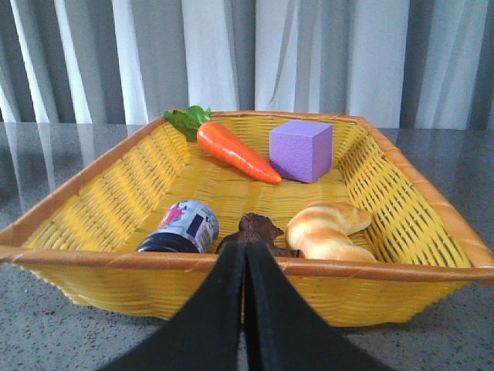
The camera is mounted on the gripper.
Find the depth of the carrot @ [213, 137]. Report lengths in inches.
The depth is 19.4 in.
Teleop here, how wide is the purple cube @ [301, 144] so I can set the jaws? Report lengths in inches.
Maybe 3.1 in.
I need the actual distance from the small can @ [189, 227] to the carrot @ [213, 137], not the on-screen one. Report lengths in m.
That's roughly 0.229 m.
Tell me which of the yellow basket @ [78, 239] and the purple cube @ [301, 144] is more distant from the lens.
The purple cube is farther.
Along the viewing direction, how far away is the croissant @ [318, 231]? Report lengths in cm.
29.3 cm.
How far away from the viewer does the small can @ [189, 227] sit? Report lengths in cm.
It's about 28.2 cm away.
